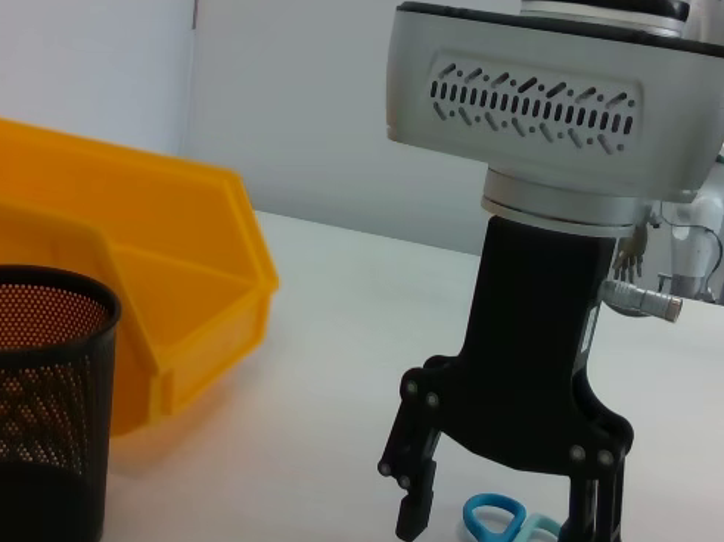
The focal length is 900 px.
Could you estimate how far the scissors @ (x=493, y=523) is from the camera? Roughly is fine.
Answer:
17 in.
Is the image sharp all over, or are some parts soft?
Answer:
Some parts look soft and slightly blurry, though the scene is brightly lit.
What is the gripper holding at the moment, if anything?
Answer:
It doesn't appear to be holding anything, as its jaws are open.
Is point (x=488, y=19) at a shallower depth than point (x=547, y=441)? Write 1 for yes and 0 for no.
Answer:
1
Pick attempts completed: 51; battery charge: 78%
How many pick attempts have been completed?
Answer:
51 pick attempts
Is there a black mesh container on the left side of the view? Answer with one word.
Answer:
Yes
